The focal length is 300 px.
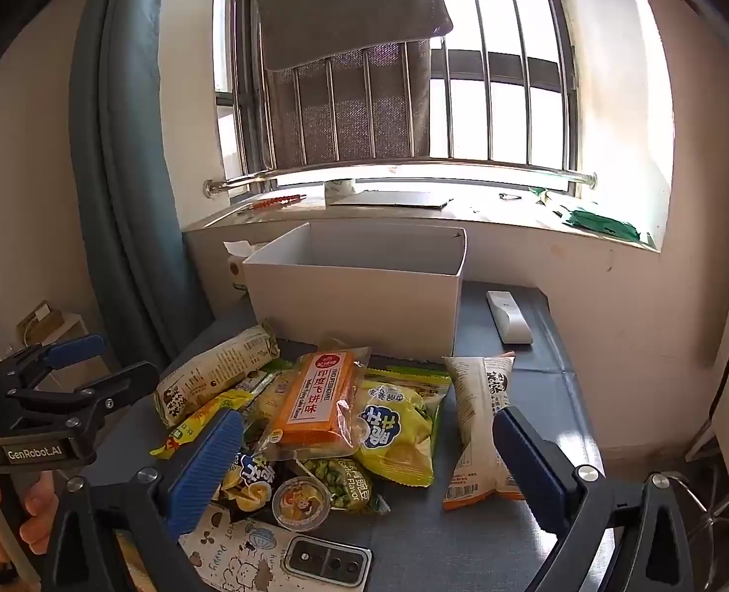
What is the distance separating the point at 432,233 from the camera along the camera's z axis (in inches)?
19.16

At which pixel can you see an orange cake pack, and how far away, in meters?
(322, 402), 0.238 meters

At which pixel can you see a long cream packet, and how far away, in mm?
[214, 372], 307 mm

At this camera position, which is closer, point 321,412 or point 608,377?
point 321,412

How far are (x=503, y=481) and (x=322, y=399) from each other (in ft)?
0.544

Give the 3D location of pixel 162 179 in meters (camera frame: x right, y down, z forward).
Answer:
(-0.499, -0.304, 0.587)

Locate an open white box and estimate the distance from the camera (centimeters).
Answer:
[356,299], 35.0 centimeters

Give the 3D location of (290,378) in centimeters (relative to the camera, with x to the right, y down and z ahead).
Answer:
(-7.7, 8.6, 30.1)

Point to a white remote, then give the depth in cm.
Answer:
(511, 316), 39.5 cm

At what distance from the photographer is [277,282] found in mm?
376

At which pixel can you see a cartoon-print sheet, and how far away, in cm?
(253,568), 14.2 cm

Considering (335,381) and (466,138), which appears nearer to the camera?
(335,381)

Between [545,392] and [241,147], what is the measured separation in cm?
121.0

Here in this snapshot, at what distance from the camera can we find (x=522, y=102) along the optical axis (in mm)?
704

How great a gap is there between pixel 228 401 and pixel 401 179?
961 millimetres

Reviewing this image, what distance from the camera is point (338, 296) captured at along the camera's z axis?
356 millimetres

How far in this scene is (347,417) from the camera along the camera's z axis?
0.226 m

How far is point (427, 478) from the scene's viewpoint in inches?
7.54

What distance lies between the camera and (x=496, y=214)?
0.573 meters

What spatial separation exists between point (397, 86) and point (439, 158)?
0.280m

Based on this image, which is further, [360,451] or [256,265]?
[256,265]

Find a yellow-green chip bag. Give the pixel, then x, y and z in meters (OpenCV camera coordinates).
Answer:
[395, 426], at (0.025, 0.103, 0.222)

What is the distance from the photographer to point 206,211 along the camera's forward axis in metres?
0.859
